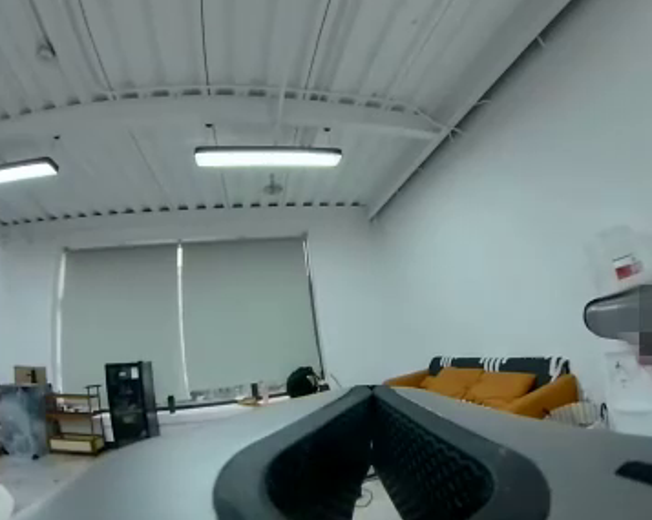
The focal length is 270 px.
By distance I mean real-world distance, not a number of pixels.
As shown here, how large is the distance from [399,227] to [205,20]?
9.335 feet

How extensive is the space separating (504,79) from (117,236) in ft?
14.660

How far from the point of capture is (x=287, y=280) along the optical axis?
370.2 cm

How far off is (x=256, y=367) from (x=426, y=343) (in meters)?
2.085

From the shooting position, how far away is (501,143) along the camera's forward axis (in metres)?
1.747

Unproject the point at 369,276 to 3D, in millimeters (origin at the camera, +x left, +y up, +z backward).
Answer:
(-608, -234, -3808)

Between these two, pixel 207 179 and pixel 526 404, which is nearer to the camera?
pixel 526 404

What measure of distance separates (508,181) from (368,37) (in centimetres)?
144.2

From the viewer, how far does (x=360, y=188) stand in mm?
3501

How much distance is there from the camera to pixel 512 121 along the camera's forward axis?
161.4 centimetres

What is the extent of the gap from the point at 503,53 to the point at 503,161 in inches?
31.56

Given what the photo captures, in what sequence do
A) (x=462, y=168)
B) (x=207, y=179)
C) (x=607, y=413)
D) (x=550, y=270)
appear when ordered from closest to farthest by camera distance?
1. (x=607, y=413)
2. (x=550, y=270)
3. (x=462, y=168)
4. (x=207, y=179)

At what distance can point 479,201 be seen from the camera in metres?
2.047

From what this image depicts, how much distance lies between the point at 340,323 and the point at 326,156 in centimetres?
223.1

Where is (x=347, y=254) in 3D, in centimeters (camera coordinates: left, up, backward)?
(-30.3, 7.6, -383.2)

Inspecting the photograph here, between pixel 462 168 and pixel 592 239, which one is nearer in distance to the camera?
pixel 592 239

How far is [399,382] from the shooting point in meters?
2.656

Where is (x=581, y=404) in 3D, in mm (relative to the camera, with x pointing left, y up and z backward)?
(-1440, -879, -1089)

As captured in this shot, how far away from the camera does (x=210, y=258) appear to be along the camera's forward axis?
3540 mm

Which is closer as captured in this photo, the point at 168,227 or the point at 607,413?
the point at 607,413

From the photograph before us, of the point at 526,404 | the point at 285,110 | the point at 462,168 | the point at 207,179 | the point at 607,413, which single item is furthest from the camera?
the point at 207,179

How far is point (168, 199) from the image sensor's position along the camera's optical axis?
10.260 ft

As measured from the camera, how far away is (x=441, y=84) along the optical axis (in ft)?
6.145
